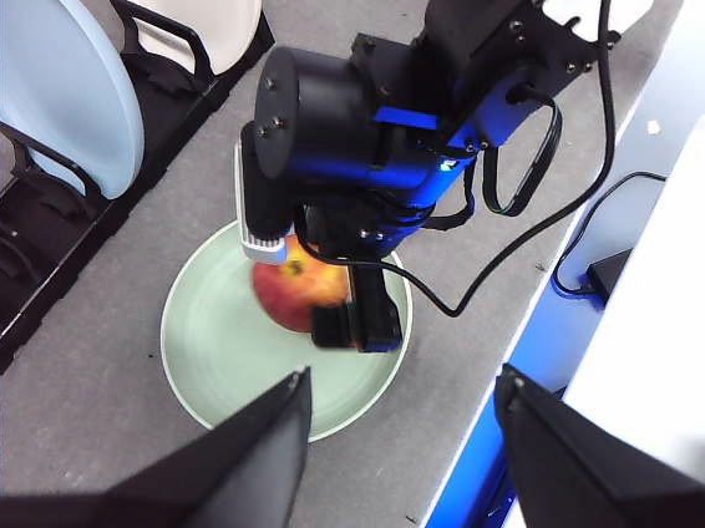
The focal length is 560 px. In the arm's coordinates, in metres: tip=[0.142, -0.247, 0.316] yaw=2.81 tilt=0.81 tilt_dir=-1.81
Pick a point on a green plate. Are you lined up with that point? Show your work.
Green plate: at (226, 353)
Going straight down, the gripper lands at: (449, 492)
Gap right in the image ~ -0.177 m
Gap up in the image ~ 0.107 m
Image right, in the arm's axes = (cos(yaw), sin(yaw)) = (cos(2.81), sin(2.81)) = (-0.946, 0.326)
Image up, in the arm's axes = (-sin(yaw), cos(yaw)) = (-0.326, -0.946)
Move = gap right * image right + gap up * image up = -0.177 * (-0.946, 0.326) + 0.107 * (-0.326, -0.946) = (0.133, -0.159) m
New position = tip + move = (0.142, -0.247) + (0.133, -0.159) = (0.275, -0.406) m
Length of the move = sqrt(0.133**2 + (-0.159)**2) = 0.207 m
Lined up (within 0.02 m)? 0.207 >= 0.02, so no
